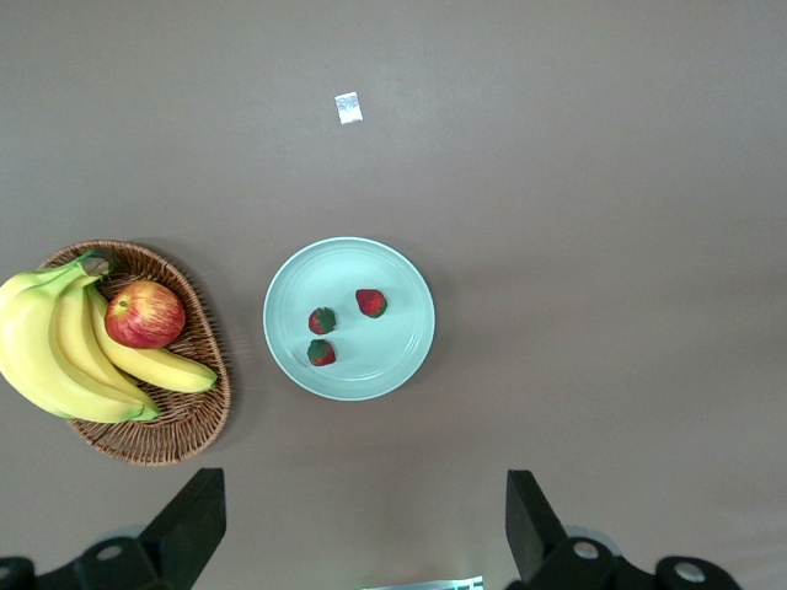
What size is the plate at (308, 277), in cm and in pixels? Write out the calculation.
True size ~ 19.9 cm
Edge pixels: (263, 319), (435, 319)
Size in the image = 435 - 263 = 172 px
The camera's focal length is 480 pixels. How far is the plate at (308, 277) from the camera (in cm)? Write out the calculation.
Distance = focal length * true size / size in the image = 480 * 19.9 / 172 = 55.5 cm
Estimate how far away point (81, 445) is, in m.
0.61
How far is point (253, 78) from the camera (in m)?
0.51
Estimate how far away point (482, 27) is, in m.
0.50
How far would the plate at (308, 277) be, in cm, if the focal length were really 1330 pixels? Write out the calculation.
Distance = focal length * true size / size in the image = 1330 * 19.9 / 172 = 153.9 cm
